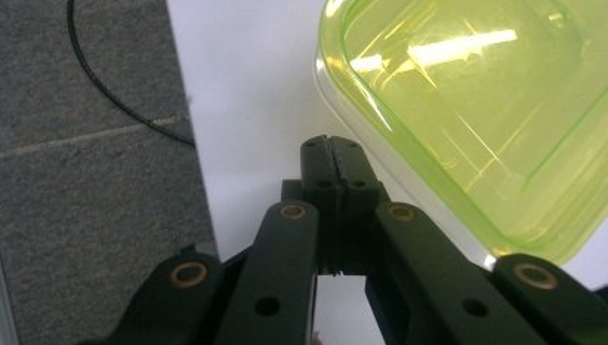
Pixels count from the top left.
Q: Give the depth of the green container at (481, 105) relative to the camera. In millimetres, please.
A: 152
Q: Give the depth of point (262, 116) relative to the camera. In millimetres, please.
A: 130
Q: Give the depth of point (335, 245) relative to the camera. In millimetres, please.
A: 87
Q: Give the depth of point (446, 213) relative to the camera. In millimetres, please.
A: 153
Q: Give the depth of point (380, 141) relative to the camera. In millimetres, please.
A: 142
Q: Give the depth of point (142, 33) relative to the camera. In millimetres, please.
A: 725
